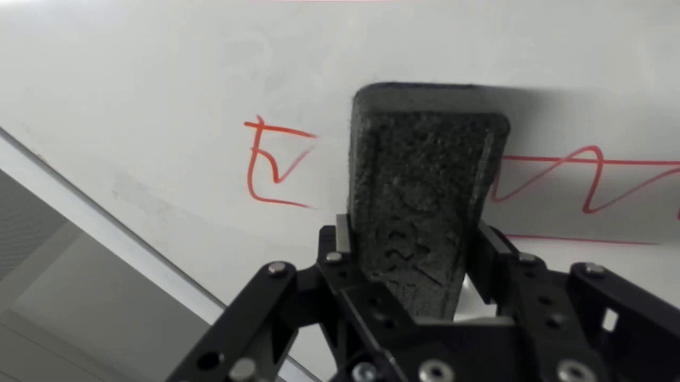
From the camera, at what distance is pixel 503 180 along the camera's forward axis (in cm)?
16.4

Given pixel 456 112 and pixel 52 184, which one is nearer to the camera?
pixel 456 112

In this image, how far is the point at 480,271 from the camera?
0.467 ft

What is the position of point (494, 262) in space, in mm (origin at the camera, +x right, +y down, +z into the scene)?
(57, 26, 128)

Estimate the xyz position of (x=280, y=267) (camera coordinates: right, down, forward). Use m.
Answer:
(-0.018, 0.025, 0.119)

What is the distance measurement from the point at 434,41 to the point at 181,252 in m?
0.18

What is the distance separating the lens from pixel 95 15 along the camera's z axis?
144mm

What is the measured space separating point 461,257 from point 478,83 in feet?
0.23

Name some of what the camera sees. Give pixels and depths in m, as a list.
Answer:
- black eraser (425, 185): 0.133 m

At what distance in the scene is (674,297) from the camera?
0.20 m

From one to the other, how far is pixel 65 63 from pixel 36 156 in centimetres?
6.6

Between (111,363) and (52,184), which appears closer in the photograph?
(52,184)

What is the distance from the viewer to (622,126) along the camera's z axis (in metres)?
0.14

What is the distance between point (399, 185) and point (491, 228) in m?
0.05

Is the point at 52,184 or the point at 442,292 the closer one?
the point at 442,292

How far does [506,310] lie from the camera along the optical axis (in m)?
0.12

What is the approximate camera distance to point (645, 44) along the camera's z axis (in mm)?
127

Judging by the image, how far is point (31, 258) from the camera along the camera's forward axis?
2.308 feet
